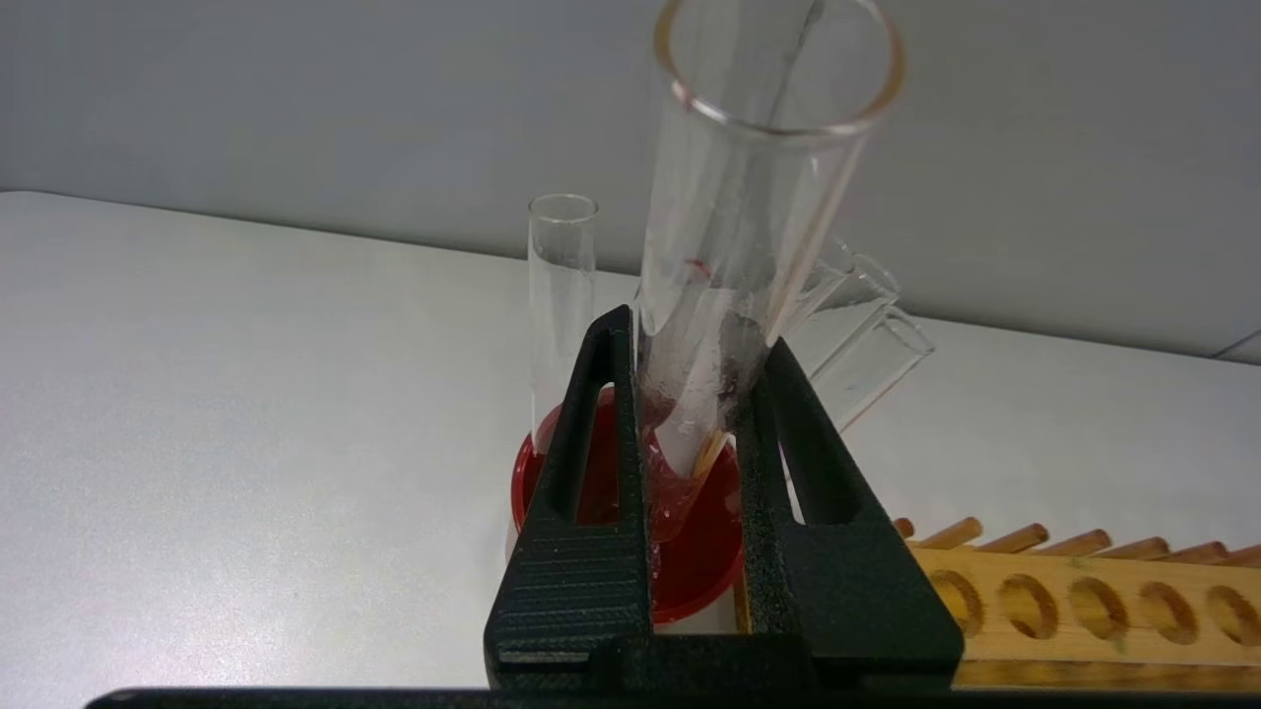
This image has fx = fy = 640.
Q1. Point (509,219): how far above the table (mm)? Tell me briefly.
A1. Relative to the table, the height of point (509,219) is 26 millimetres.

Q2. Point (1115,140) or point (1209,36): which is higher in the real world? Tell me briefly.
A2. Of point (1115,140) and point (1209,36), point (1209,36) is higher.

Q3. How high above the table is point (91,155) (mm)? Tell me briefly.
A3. Point (91,155) is 28 millimetres above the table.

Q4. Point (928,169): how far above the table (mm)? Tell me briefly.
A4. Relative to the table, the height of point (928,169) is 103 millimetres.

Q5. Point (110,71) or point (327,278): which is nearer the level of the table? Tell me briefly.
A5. The one that's lower is point (327,278).

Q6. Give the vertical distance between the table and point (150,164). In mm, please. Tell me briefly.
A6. Measured up from the table, point (150,164) is at 28 millimetres.

